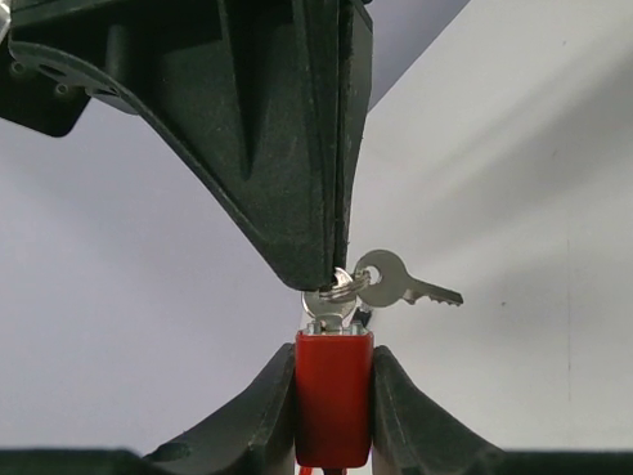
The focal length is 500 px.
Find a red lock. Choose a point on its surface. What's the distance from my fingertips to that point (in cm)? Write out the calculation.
Where the fingertips would meet: at (334, 352), depth: about 14.9 cm
Red lock: at (335, 361), depth: about 11.3 cm
Forward = object depth - fingertip depth = 11.3 - 14.9 = -3.6 cm
Right of the fingertips: about 0.1 cm
Down from the fingertips: about -0.3 cm
Straight-line distance = sqrt(forward^2 + right^2 + down^2) = sqrt((-3.6)^2 + 0.1^2 + (-0.3)^2) = 3.6 cm
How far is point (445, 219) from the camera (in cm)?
44.7
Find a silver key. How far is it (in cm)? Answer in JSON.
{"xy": [394, 286], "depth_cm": 12.9}
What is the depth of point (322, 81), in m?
0.113
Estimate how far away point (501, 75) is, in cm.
43.5
